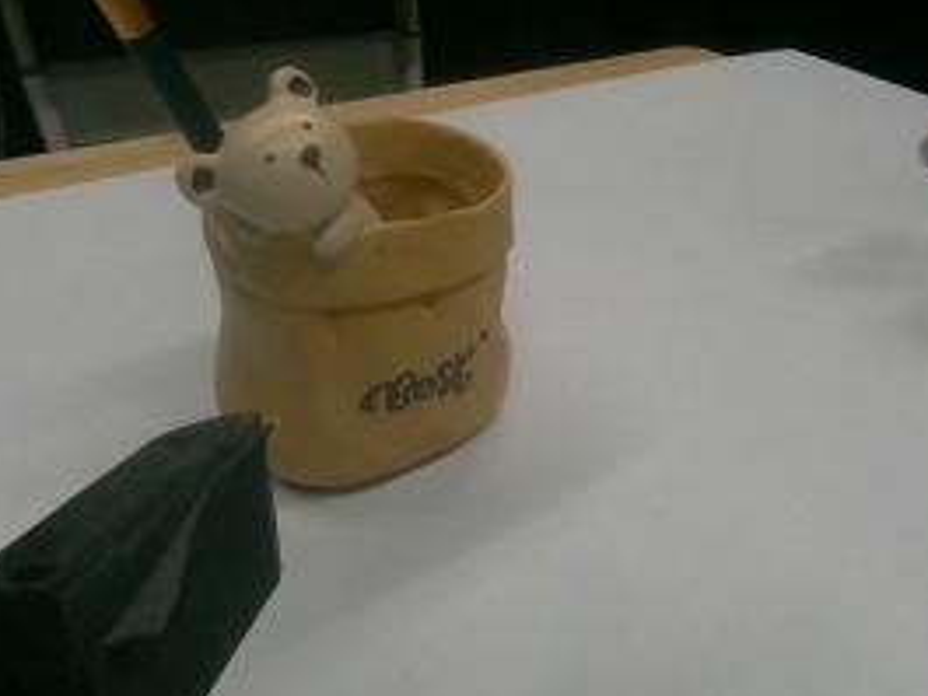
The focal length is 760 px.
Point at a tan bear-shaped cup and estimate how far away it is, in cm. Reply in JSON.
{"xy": [358, 229], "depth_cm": 16.6}
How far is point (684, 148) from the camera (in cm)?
43.3
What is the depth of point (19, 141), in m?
1.431
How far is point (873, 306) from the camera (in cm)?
31.3
